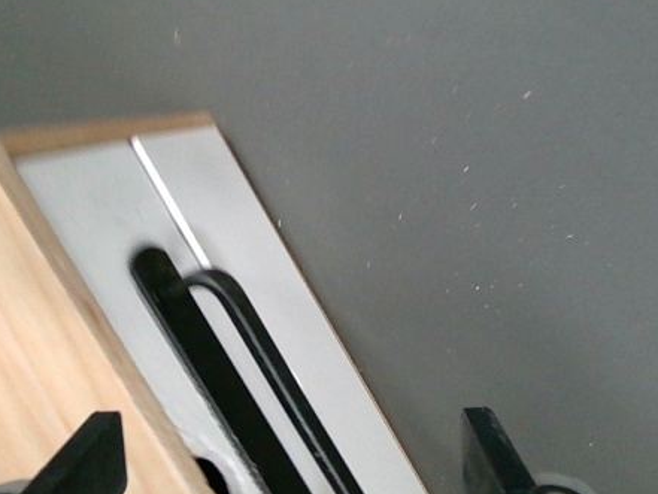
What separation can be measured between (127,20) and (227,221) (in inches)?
6.91

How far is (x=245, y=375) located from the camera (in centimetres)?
28.8

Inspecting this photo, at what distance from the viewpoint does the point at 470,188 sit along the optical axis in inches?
15.14

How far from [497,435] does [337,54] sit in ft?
0.993

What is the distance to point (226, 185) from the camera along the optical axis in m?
0.374

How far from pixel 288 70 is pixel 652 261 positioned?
27.1 cm

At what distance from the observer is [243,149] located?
0.413 meters

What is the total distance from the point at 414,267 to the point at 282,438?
0.167 m

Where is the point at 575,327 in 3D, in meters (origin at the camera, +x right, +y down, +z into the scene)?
(0.168, 0.055, 0.394)

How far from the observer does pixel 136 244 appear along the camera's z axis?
27.0 cm

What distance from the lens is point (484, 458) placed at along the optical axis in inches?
5.06

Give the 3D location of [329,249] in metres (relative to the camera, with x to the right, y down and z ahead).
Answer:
(0.000, 0.002, 0.419)

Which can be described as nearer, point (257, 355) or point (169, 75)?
point (257, 355)

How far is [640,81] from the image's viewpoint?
0.344 metres

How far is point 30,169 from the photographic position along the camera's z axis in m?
0.230

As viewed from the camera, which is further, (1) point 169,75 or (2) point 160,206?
(1) point 169,75

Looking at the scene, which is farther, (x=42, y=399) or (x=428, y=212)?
(x=428, y=212)

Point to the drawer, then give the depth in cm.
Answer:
[240,358], 28.8 cm
